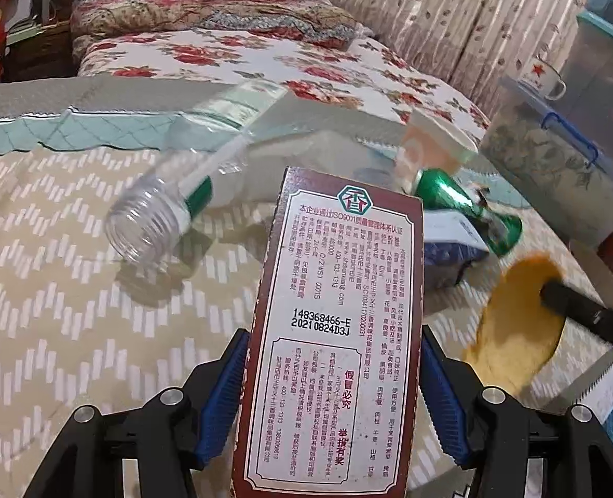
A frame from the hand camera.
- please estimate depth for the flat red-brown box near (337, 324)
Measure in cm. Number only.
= 9.8
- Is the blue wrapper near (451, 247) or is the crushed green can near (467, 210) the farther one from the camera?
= crushed green can
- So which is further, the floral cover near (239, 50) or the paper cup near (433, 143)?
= floral cover
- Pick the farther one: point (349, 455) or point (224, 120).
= point (224, 120)
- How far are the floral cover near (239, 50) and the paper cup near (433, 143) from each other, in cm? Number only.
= 91.5
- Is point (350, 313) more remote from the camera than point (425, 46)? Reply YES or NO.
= NO
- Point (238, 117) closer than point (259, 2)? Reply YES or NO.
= YES
